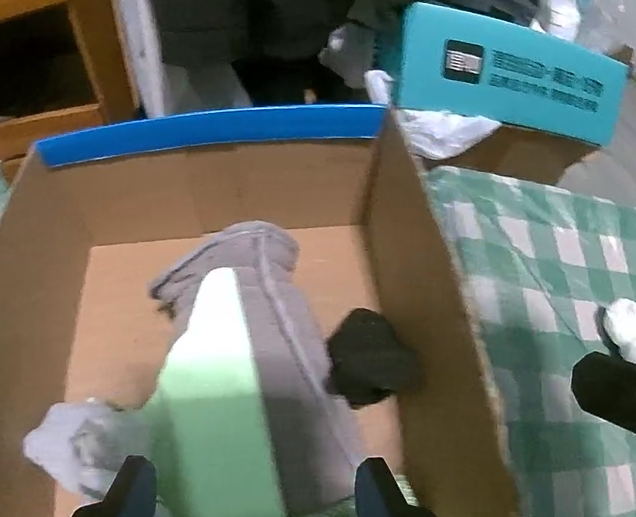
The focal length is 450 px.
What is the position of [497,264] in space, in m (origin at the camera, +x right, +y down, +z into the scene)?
(0.137, 0.000, 0.324)

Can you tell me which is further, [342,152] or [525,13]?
[525,13]

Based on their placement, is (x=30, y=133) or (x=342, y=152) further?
(x=30, y=133)

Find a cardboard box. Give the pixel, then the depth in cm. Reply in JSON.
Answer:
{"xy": [211, 122], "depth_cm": 25.4}

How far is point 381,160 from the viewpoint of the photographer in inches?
10.94

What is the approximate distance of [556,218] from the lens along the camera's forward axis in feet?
1.196

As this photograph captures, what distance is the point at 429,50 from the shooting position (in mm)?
482

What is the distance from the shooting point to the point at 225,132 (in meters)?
0.261

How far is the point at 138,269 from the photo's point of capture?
313 millimetres

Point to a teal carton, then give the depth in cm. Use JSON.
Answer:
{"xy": [511, 74], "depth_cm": 50.0}

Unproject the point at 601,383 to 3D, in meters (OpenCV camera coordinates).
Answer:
(0.087, 0.032, 0.112)

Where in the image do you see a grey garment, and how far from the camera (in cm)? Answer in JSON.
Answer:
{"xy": [293, 324], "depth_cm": 24.1}

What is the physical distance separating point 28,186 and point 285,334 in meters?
0.180

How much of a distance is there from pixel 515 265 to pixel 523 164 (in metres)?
0.366

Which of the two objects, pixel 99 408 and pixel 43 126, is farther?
pixel 43 126

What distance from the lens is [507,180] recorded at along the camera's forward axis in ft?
1.219

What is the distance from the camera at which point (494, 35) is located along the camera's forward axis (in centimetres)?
46.9

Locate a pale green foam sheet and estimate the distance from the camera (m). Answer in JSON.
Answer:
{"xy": [215, 397], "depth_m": 0.206}

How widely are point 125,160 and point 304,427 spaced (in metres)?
0.196

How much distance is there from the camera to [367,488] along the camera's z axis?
10.0 centimetres

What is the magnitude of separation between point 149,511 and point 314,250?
0.248 meters
